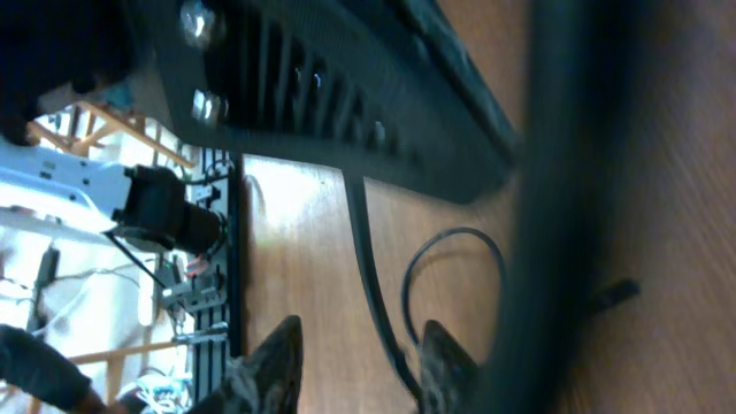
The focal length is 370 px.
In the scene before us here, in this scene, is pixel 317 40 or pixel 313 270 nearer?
pixel 317 40

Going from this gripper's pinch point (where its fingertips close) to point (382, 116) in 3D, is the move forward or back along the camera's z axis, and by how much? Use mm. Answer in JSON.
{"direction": "back", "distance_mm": 21}

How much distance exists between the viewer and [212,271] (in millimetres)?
487

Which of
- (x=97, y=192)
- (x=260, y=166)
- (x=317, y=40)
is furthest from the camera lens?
(x=260, y=166)

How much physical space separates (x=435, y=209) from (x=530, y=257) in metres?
0.112

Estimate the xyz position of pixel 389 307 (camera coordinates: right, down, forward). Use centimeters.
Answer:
(2.7, 11.2, 41.0)

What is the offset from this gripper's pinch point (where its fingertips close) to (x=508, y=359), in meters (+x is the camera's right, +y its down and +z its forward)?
(0.135, 0.109, 0.253)

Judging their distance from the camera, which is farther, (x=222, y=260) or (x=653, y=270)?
(x=222, y=260)

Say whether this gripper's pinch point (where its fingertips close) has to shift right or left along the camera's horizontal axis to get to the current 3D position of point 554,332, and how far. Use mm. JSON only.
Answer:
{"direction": "right", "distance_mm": 174}

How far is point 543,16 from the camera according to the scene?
1.500ft

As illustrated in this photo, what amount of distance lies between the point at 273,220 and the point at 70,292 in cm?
259.0

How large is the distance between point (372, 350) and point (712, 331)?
29.6 centimetres

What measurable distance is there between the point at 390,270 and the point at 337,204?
0.115 metres

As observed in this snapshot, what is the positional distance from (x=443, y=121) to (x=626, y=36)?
18.60 inches

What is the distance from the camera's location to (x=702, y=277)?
313mm

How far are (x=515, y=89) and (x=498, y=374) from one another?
1.030 feet

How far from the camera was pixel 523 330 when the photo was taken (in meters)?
0.351

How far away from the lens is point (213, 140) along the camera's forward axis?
0.090 metres

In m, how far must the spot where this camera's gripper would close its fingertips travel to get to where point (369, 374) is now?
0.332

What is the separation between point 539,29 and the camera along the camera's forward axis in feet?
1.490

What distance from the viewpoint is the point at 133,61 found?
0.275 ft

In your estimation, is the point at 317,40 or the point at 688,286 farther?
the point at 688,286

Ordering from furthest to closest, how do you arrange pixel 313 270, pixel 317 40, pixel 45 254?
pixel 45 254
pixel 313 270
pixel 317 40

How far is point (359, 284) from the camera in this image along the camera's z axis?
0.433 metres

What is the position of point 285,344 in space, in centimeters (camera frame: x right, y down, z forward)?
(-1.6, 2.8, 7.6)

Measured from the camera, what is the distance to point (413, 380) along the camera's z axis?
0.375 meters

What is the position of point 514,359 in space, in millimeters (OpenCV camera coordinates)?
(139, 144, 346)
